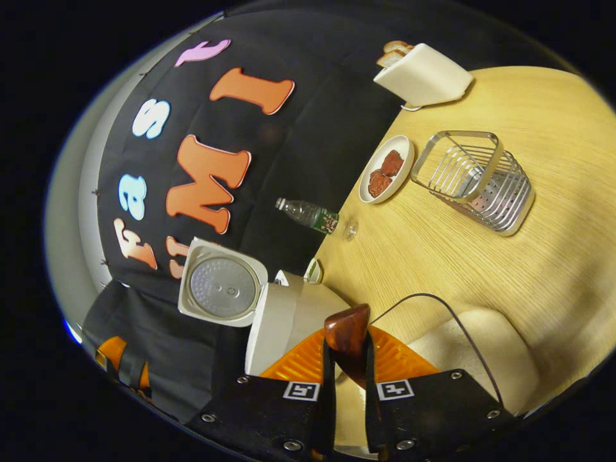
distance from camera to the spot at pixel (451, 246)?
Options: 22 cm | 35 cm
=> 22 cm
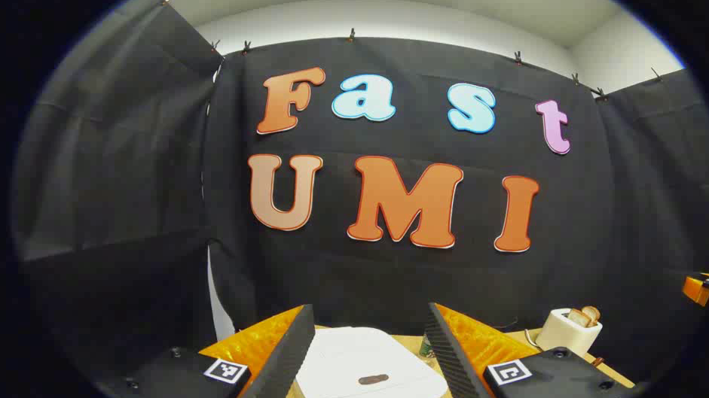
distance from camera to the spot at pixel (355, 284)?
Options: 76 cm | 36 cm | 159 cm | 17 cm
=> 76 cm
